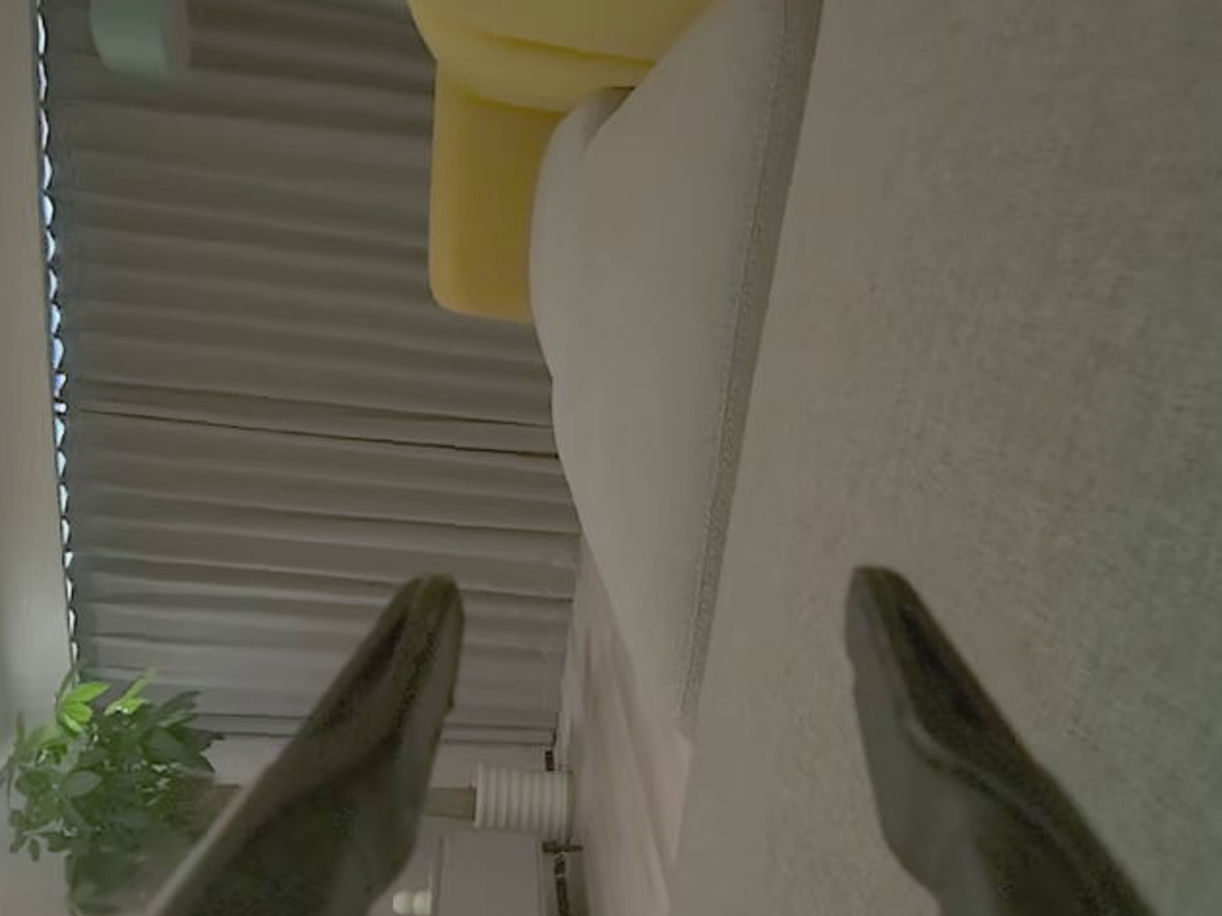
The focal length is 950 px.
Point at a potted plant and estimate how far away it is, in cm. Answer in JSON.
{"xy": [111, 800], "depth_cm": 321.8}
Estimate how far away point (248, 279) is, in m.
3.562
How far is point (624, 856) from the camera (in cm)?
253.7
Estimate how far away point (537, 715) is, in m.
4.304
